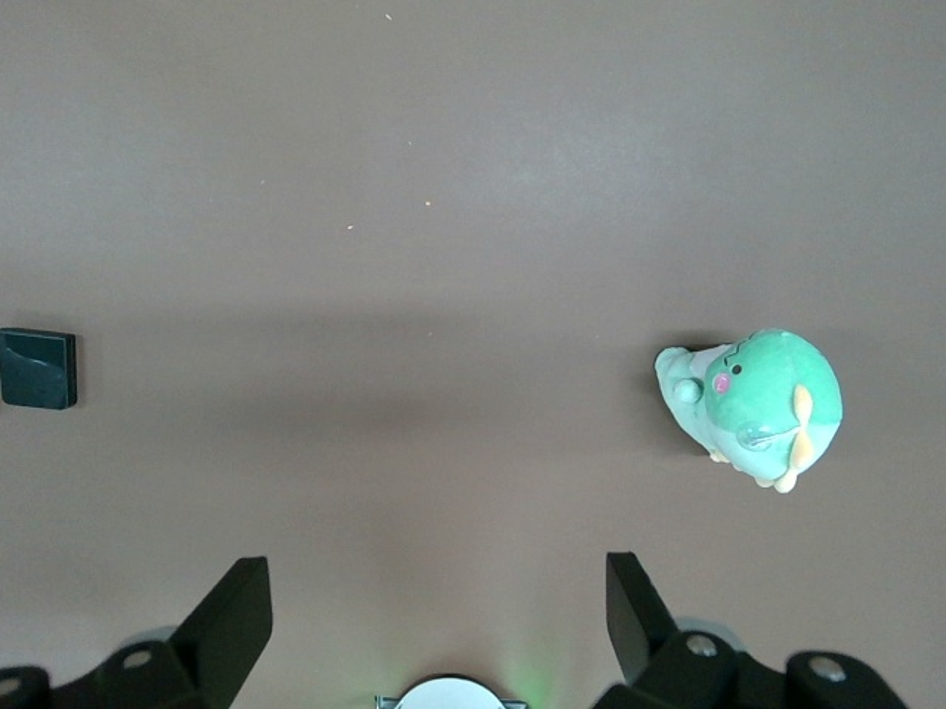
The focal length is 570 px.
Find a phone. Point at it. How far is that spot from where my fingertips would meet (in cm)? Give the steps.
Where the fingertips would meet: pixel (438, 565), depth: about 16.4 cm
Phone: pixel (39, 370), depth: about 60.7 cm
Forward = object depth - fingertip depth = 60.7 - 16.4 = 44.3 cm
Right of the fingertips: about -45.8 cm
Down from the fingertips: about -4.6 cm
Straight-line distance = sqrt(forward^2 + right^2 + down^2) = sqrt(44.3^2 + (-45.8)^2 + (-4.6)^2) = 63.9 cm
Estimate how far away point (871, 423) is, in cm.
61.8
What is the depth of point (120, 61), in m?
0.55
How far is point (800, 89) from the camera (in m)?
0.55
